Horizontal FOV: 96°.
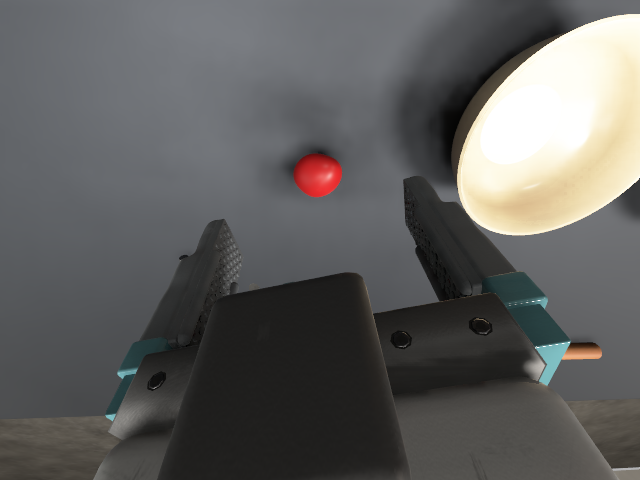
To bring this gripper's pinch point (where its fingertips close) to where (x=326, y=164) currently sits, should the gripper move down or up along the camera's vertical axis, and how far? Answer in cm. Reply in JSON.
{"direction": "up", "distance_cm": 3.9}

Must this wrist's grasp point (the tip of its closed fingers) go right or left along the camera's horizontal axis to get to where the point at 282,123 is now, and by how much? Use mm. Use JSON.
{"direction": "left", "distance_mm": 24}

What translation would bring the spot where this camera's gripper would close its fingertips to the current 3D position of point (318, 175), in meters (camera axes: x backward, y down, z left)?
(-0.033, -0.032, -0.001)

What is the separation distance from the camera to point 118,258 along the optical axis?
256 millimetres

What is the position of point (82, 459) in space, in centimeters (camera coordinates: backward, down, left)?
(-275.6, 210.7, 228.0)

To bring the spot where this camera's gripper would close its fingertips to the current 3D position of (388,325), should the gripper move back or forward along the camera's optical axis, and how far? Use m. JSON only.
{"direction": "back", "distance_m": 0.088}

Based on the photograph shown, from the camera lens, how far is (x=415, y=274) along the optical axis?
286 millimetres

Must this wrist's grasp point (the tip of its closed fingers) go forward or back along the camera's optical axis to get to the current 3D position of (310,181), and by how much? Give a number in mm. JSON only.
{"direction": "forward", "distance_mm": 37}

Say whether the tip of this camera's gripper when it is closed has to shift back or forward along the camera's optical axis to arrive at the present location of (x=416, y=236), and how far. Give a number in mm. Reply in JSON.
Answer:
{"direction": "back", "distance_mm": 19}

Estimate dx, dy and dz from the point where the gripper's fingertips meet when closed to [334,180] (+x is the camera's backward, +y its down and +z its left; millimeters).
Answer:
(-38, -30, -11)

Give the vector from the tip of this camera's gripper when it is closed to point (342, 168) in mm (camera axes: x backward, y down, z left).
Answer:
(-58, -43, -18)

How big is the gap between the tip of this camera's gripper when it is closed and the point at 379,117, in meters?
0.091

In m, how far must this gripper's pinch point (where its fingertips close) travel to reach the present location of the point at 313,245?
0.101

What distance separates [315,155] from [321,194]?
27mm

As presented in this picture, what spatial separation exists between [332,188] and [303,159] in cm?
2.8

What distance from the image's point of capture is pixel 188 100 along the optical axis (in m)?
0.183

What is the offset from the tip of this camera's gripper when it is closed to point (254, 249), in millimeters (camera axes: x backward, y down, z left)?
(-99, 19, 57)

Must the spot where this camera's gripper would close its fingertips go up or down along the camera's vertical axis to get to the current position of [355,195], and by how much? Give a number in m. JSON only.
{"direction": "up", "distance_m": 0.025}

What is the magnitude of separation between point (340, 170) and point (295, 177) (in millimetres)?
32

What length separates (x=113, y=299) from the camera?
286 mm
